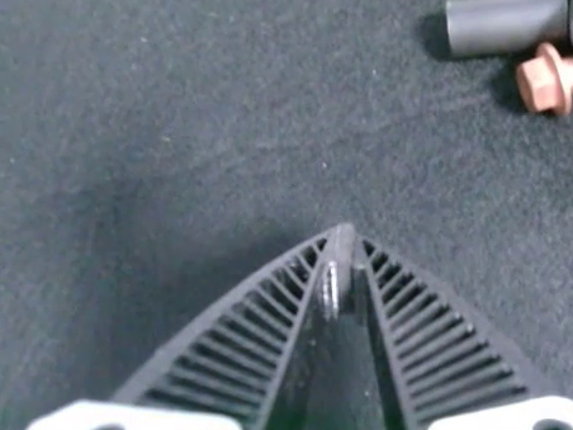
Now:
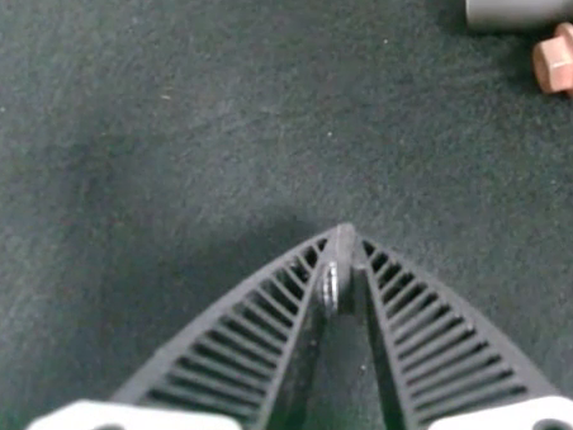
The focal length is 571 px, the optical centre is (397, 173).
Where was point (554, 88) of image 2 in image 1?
[538, 107]
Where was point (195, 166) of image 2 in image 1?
[197, 205]
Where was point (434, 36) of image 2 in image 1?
[420, 63]
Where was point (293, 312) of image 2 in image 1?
on the gripper
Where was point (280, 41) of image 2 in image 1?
[273, 78]
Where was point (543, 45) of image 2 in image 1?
[524, 66]
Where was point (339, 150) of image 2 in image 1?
[334, 180]
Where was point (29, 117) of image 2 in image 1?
[38, 166]
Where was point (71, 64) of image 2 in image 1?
[76, 113]
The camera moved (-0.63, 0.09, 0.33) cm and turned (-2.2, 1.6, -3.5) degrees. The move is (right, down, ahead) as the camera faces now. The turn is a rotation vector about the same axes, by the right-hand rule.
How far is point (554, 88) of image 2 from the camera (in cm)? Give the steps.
In image 1: (538, 107)
Lens distortion: small
Corrected for the turn = (538, 107) rotated by (2.2, -1.6, 3.5) degrees = (526, 93)
Parallax in x = 526 - 554 = -28 px
Pixels from centre = 526 - 397 = 129 px
Depth = (focal length × move right - pixels from centre × move ahead) / parallax = (571 × (-0.63) - 129 × 0.33) / (-28) = (-359.73 - 42.57) / (-28) = -402.3 / (-28) = 14.4 cm
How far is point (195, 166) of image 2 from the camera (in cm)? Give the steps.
In image 1: (197, 205)
Lens distortion: small
Corrected for the turn = (197, 205) rotated by (2.2, -1.6, 3.5) degrees = (178, 170)
Parallax in x = 178 - 195 = -17 px
Pixels from centre = 178 - 397 = -219 px
Depth = (focal length × move right - pixels from centre × move ahead) / parallax = (571 × (-0.63) - (-219) × 0.33) / (-17) = (-359.73 - (-72.27)) / (-17) = -287.46 / (-17) = 16.9 cm
